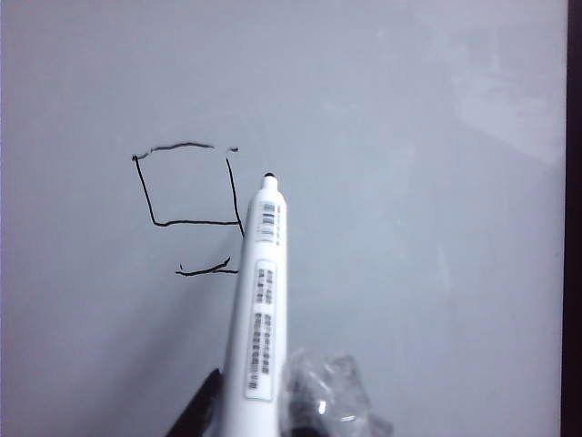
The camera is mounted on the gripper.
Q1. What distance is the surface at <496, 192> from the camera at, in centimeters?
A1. 28.3

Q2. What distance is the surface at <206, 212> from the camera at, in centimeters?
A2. 31.1

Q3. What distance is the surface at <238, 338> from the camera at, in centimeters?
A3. 9.7

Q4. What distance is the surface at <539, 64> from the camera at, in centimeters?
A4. 25.0

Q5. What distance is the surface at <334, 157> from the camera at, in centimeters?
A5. 28.4

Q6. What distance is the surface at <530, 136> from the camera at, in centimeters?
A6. 26.6

